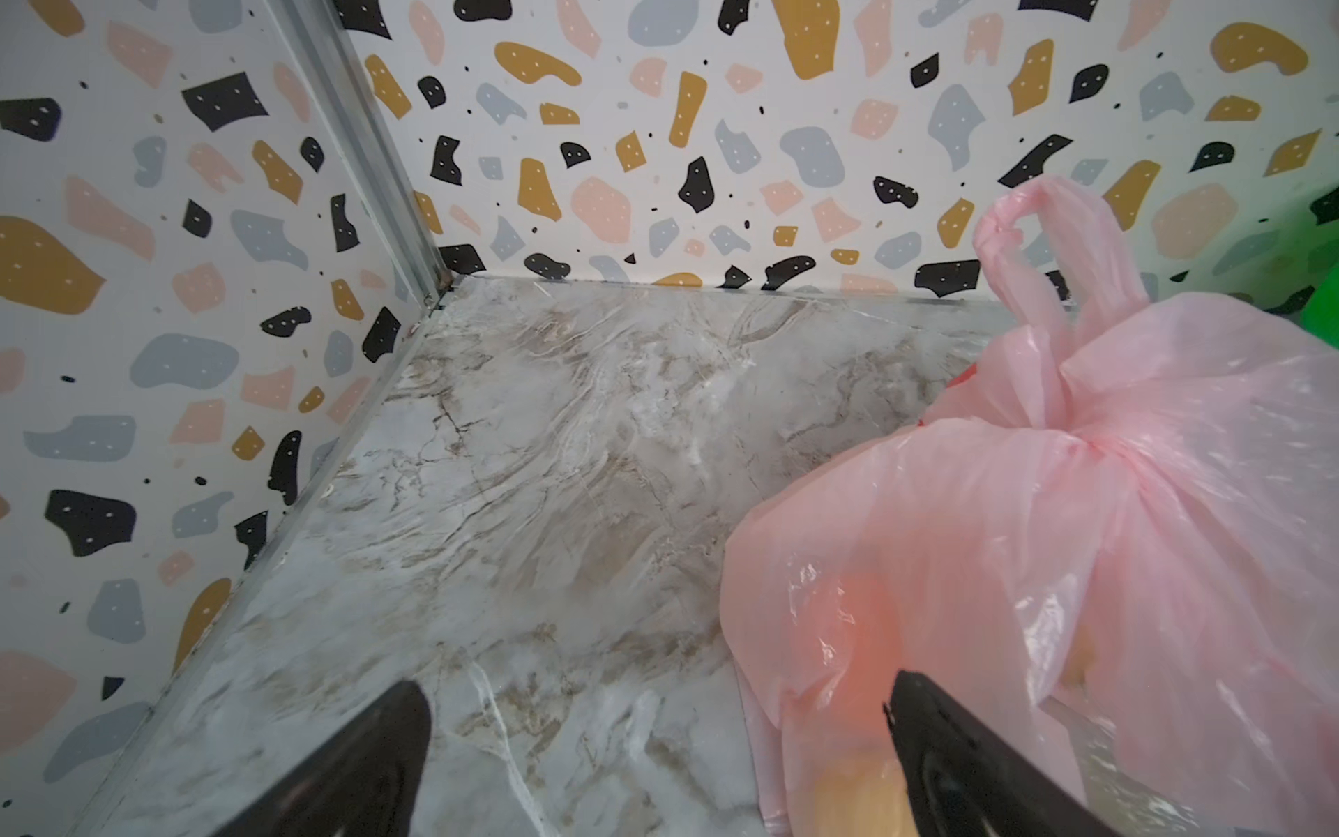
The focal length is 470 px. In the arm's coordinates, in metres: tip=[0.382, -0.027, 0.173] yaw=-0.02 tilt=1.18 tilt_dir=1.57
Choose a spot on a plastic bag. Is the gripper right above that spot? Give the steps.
Plastic bag: at (1109, 489)
Where the gripper would land: (675, 795)
Gap right in the picture: about 0.120 m
Gap up in the picture: about 0.047 m
Picture right, in the arm's axes = (cos(yaw), sin(yaw)) = (cos(-0.02), sin(-0.02)) = (1.000, -0.020)
Picture up, in the arm's axes = (-sin(yaw), cos(yaw)) = (0.020, 1.000)
Move = gap right * picture right + gap up * picture up = 0.120 * (1.000, -0.020) + 0.047 * (0.020, 1.000) = (0.121, 0.045) m
Goal = tip + move = (0.382, -0.027) + (0.121, 0.045) = (0.503, 0.018) m
Distance to move = sqrt(0.121^2 + 0.045^2) = 0.129 m
Lined up (within 0.02 m)? 0.129 >= 0.02, so no
